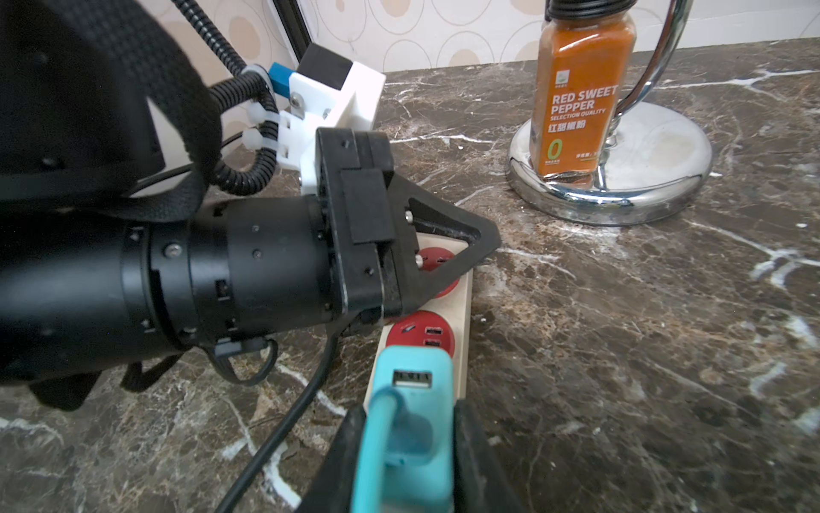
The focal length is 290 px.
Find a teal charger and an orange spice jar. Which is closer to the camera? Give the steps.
Teal charger: pixel (405, 451), depth ≈ 7.5 cm
Orange spice jar: pixel (587, 38), depth ≈ 15.4 cm
Comparison: 7.5 < 15.4
Closer to the camera: teal charger
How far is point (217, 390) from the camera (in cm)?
19.4
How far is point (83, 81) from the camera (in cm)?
6.9
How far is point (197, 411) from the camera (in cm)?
18.7
